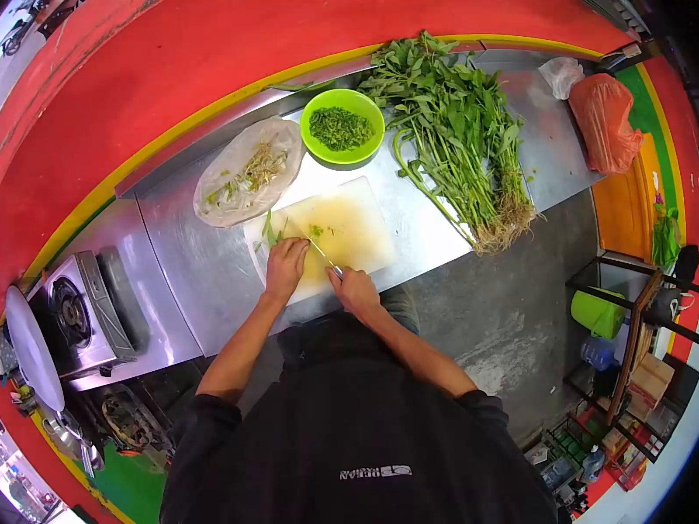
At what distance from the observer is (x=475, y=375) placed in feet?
5.451

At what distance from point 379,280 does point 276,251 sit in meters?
0.245

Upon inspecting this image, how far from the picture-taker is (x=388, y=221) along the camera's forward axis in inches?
23.28

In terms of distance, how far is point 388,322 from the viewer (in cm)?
47.2

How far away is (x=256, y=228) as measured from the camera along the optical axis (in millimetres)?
569

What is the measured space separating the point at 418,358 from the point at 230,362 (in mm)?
307

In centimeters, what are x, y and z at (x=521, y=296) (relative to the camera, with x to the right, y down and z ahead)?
(120.2, 23.5, 156.9)

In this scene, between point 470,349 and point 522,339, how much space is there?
0.502 m

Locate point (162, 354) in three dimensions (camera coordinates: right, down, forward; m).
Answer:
(-0.509, 0.256, 0.571)

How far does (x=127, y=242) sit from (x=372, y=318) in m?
0.673

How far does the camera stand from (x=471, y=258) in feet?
4.863

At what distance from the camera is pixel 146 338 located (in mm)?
574

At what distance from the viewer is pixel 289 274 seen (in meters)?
0.504

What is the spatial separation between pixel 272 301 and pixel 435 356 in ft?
1.018

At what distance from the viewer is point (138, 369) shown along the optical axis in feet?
1.864

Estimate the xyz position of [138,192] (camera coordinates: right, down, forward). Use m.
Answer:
(-0.550, -0.186, 0.524)

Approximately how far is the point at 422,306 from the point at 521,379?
127.1 cm

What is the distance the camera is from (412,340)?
43.6 centimetres
